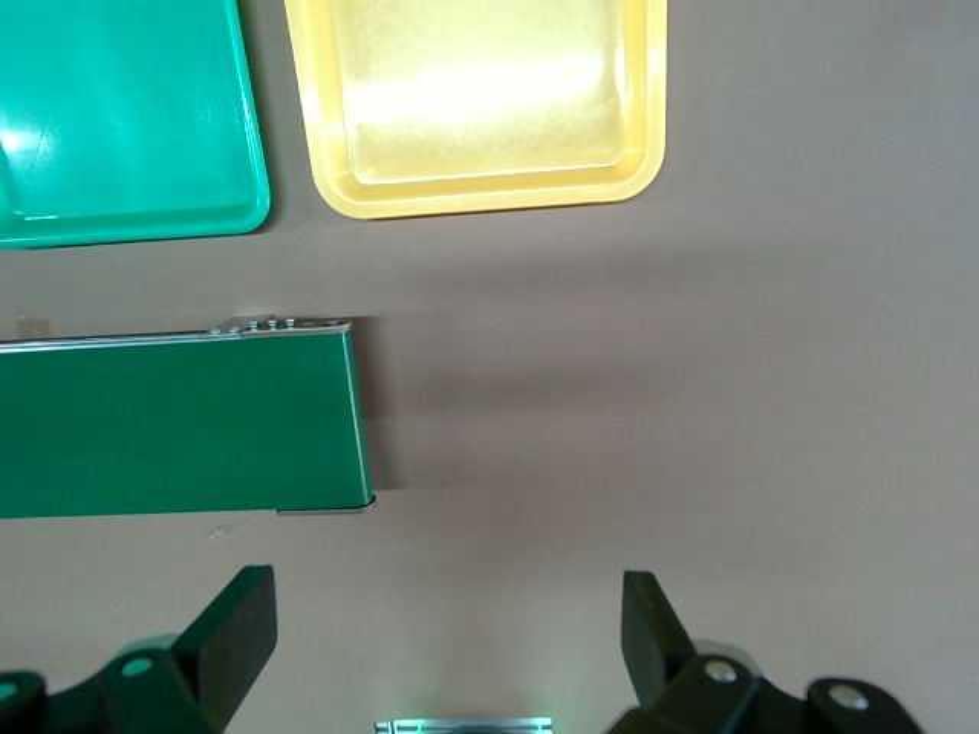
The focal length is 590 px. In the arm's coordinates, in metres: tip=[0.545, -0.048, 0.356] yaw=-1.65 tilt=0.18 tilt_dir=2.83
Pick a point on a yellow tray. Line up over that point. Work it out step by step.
Yellow tray: at (447, 106)
Where the gripper would land: (493, 318)
Gap right in the image ≈ -0.033 m
Gap up in the image ≈ 0.169 m
Image right, in the arm's axes = (cos(yaw), sin(yaw)) = (cos(-1.65), sin(-1.65)) = (-0.079, -0.997)
Image up, in the arm's axes = (-sin(yaw), cos(yaw)) = (0.997, -0.079)
Move = gap right × image right + gap up × image up = -0.033 × (-0.079, -0.997) + 0.169 × (0.997, -0.079) = (0.171, 0.020) m
Target = tip + move = (0.545, -0.048) + (0.171, 0.020) = (0.716, -0.028) m
Distance to move = √(0.171² + 0.020²) = 0.172 m
Already lined up (within 0.02 m)? 0.172 ≥ 0.02, so no
